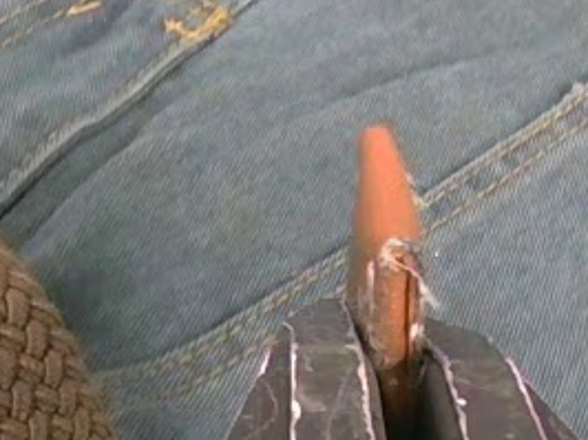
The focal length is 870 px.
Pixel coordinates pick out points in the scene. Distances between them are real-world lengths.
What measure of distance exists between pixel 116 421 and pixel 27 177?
64mm

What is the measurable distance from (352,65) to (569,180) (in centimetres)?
6.5

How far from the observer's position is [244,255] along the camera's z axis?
198mm

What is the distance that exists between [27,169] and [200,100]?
4.5 centimetres

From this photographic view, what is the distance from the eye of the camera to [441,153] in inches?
8.66

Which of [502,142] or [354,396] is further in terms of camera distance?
[502,142]

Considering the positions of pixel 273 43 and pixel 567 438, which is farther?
pixel 273 43

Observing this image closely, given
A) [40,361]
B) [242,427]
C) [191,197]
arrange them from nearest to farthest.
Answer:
[242,427] → [40,361] → [191,197]

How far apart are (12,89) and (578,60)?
6.10 inches

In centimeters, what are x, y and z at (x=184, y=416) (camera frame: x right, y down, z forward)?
(-2.2, 4.0, 17.4)

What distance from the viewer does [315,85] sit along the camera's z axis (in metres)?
0.228

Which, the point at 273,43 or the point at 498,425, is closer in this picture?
the point at 498,425

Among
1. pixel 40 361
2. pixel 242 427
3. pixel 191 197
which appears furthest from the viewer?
pixel 191 197

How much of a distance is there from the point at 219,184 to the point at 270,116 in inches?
1.00

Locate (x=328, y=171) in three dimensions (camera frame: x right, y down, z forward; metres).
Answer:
(0.009, -0.011, 0.211)

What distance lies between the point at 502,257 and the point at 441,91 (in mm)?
51

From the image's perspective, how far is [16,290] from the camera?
15.2 cm

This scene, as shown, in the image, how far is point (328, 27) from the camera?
24.0cm

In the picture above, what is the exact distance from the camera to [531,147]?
8.85 inches

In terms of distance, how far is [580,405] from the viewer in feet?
0.610

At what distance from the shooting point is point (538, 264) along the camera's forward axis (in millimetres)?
206

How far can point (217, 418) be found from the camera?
0.570 feet

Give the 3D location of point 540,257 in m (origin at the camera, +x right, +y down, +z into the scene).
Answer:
(0.060, 0.010, 0.208)
